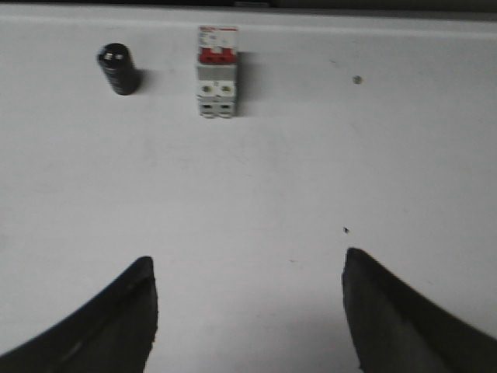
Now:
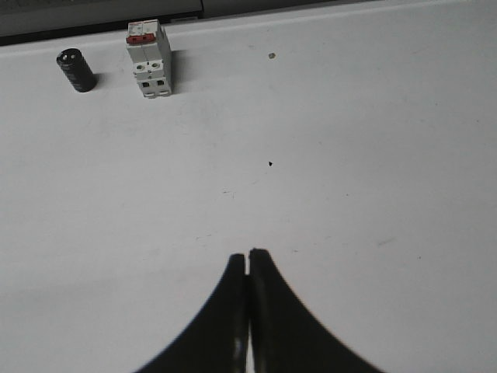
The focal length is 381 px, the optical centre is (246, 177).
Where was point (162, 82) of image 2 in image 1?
[228, 107]
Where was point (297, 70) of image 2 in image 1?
[386, 107]
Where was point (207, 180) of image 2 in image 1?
[274, 245]
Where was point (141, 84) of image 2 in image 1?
[202, 105]
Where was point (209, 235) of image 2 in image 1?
[275, 318]
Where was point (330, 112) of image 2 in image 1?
[422, 173]
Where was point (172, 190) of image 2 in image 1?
[232, 252]
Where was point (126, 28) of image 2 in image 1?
[178, 7]
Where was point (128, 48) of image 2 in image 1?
[199, 66]
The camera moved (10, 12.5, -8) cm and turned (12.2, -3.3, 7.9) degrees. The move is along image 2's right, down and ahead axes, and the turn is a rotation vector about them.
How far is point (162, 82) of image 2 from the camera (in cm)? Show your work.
Match in image 1: (228, 107)
Lens distortion: small
Without the rotation = (228, 107) rotated by (-12.2, 3.3, -7.9) degrees = (246, 190)
Shift in y = 190 − 82 = 108 px
Pixels from centre = 190 − 177 = 13 px
Depth = (focal length × move down − pixels from centre × move ahead) ÷ shift = (381 × 12.5 − 13 × (-8)) ÷ 108 = (4762.5 − (-104)) ÷ 108 = 4866.5 ÷ 108 = 45.1 cm
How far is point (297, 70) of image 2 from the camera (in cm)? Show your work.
Match in image 1: (386, 107)
Lens distortion: small
Without the rotation = (386, 107) rotated by (-12.2, 3.3, -7.9) degrees = (403, 168)
Shift in x = 403 − 297 = 106 px
Pixels from centre = 403 − 246 = 157 px
Depth = (focal length × move right − pixels from centre × move ahead) ÷ shift = (381 × 10 − 157 × (-8)) ÷ 106 = (3810 − (-1256)) ÷ 106 = 5066 ÷ 106 = 47.8 cm
